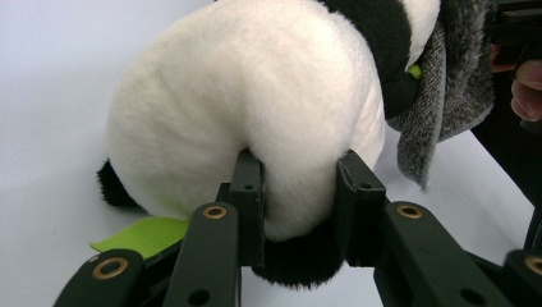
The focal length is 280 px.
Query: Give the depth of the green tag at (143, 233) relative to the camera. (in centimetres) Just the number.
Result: 13.1
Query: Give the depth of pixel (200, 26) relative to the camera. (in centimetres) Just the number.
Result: 9.8
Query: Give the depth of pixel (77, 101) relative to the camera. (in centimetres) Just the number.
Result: 16.3
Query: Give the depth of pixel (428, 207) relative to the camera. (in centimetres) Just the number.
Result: 28.9
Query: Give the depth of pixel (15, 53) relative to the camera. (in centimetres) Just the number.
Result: 15.8
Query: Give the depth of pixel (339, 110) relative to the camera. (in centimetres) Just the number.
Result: 8.8
